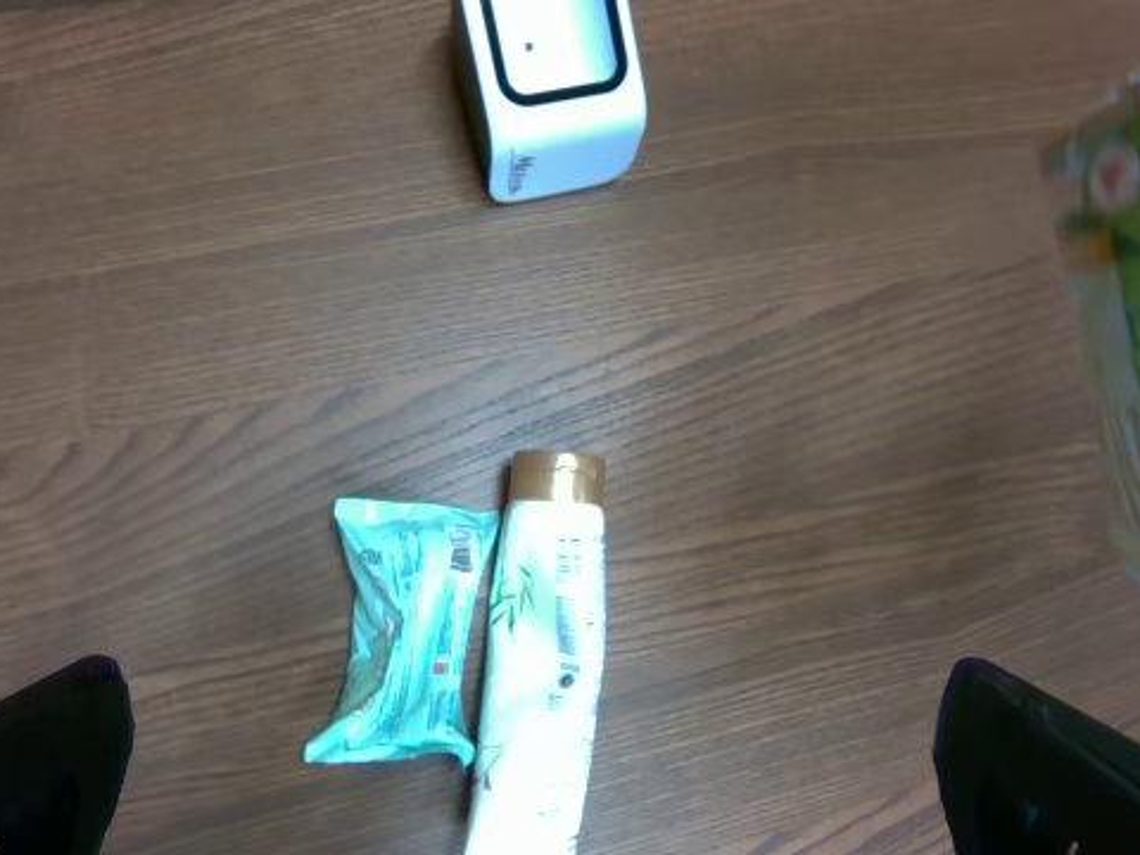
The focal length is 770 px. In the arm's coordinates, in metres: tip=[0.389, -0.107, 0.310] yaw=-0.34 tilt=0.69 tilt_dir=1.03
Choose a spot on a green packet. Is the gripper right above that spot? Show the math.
Green packet: at (414, 545)
Going straight down, the gripper lands at: (420, 629)
Error right in the image: about -0.005 m
Error up in the image: about 0.040 m
Image right, in the arm's axes = (cos(yaw), sin(yaw)) = (cos(-0.34), sin(-0.34)) = (0.943, -0.333)
Image up, in the arm's axes = (-sin(yaw), cos(yaw)) = (0.333, 0.943)
Move = error right * image right + error up * image up = -0.005 * (0.943, -0.333) + 0.040 * (0.333, 0.943) = (0.009, 0.039) m
Goal = tip + move = (0.389, -0.107) + (0.009, 0.039) = (0.398, -0.068) m
Length of the move = sqrt(0.009^2 + 0.039^2) = 0.040 m
Lined up (within 0.02 m)? 0.040 >= 0.02, so no
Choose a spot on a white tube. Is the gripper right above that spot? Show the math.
White tube: at (547, 583)
Going straight down, the gripper lands at: (420, 629)
Error right in the image: about 0.059 m
Error up in the image: about 0.022 m
Image right, in the arm's axes = (cos(yaw), sin(yaw)) = (cos(-0.34), sin(-0.34)) = (0.943, -0.333)
Image up, in the arm's axes = (-sin(yaw), cos(yaw)) = (0.333, 0.943)
Move = error right * image right + error up * image up = 0.059 * (0.943, -0.333) + 0.022 * (0.333, 0.943) = (0.063, 0.001) m
Goal = tip + move = (0.389, -0.107) + (0.063, 0.001) = (0.452, -0.106) m
Length of the move = sqrt(0.063^2 + 0.001^2) = 0.063 m
Lined up (within 0.02 m)? 0.063 >= 0.02, so no
